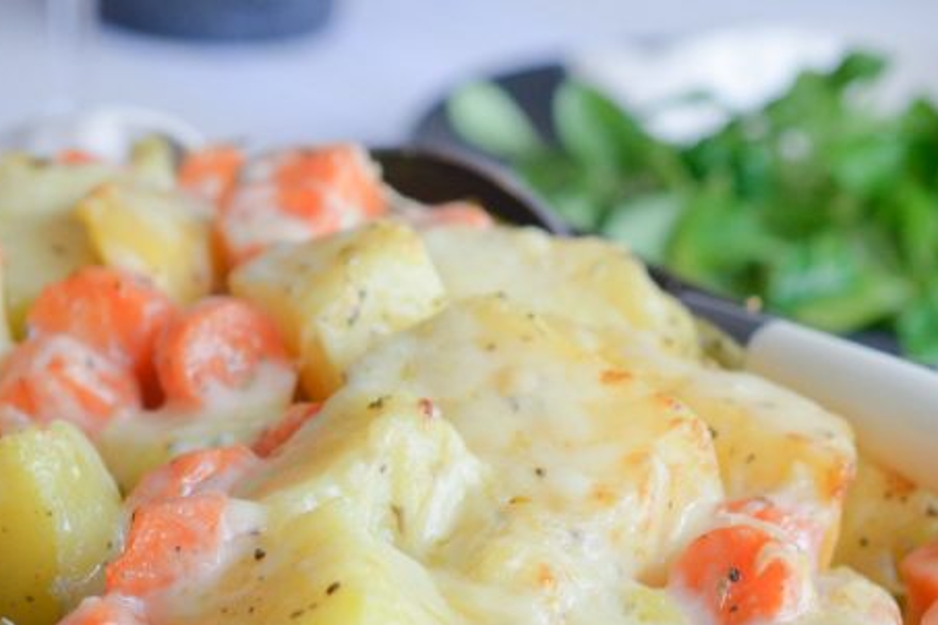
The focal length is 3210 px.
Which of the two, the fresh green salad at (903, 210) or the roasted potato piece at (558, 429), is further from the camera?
fresh green salad
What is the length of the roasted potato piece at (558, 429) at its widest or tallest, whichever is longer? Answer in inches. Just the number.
2.2
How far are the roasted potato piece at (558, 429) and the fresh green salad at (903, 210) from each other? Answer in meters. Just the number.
0.390
